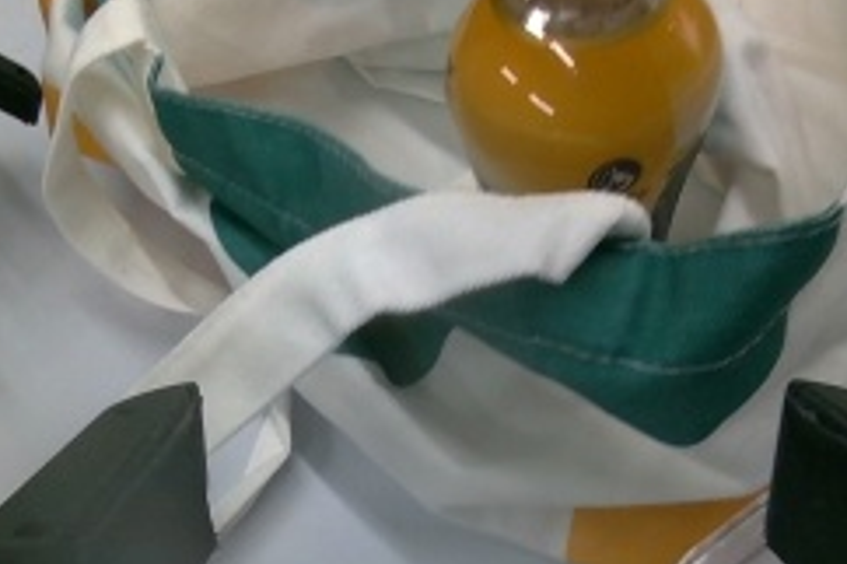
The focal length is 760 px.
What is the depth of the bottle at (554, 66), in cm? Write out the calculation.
Actual size ≈ 5.4 cm
Edges: (457, 38), (709, 112)
Size in pixels = √((709 - 457)² + (112 - 38)²) = 263 px
Distance from the camera = focal length · actual size / size in pixels = 760 · 5.4 / 263 = 15.6 cm
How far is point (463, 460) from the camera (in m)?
0.192
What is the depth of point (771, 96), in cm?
19.8
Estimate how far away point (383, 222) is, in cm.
14.6
